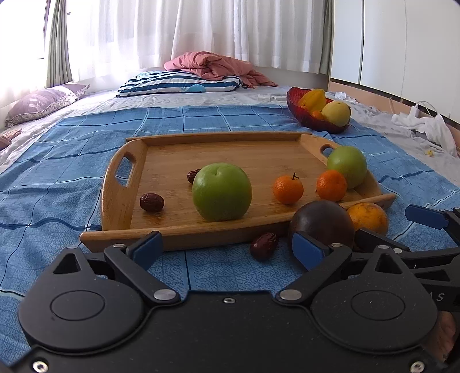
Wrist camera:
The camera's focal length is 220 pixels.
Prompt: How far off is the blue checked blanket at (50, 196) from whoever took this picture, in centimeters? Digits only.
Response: 23.3

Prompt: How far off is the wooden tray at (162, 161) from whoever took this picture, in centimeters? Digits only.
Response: 32.6

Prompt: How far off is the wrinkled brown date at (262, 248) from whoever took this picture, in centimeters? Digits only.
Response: 17.3

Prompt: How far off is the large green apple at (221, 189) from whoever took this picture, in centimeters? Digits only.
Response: 18.5

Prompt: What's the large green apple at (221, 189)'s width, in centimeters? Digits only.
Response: 5.5

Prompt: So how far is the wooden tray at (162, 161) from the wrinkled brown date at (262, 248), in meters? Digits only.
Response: 0.221

